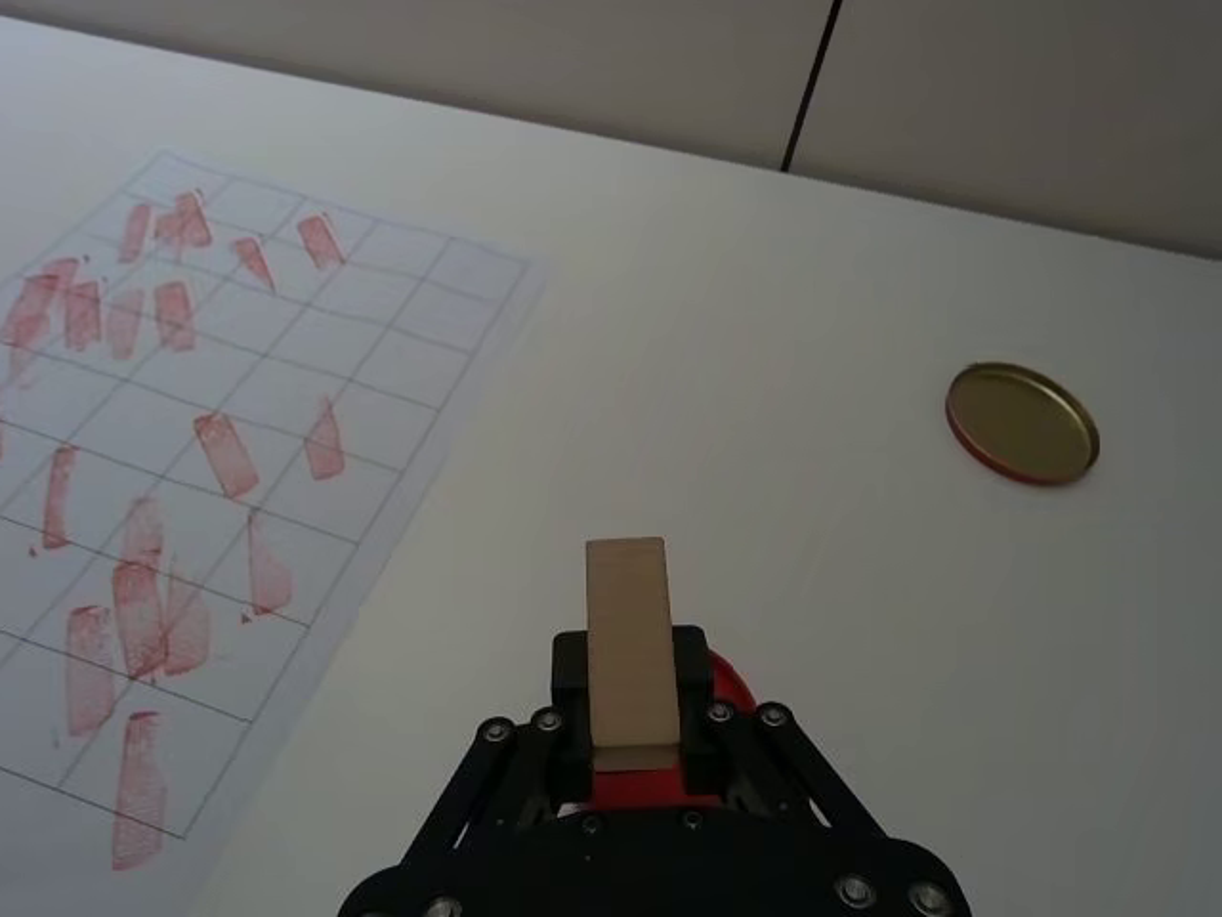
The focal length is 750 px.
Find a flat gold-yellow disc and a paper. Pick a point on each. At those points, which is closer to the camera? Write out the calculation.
Flat gold-yellow disc: pixel (1022, 423), depth ≈ 32.6 cm
Paper: pixel (231, 440), depth ≈ 28.0 cm
Depths: 28.0 < 32.6
Closer: paper
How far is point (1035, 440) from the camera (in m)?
0.321
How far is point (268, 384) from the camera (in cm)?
29.5
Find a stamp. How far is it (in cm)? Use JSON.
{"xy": [631, 640], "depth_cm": 15.8}
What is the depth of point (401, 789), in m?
0.220
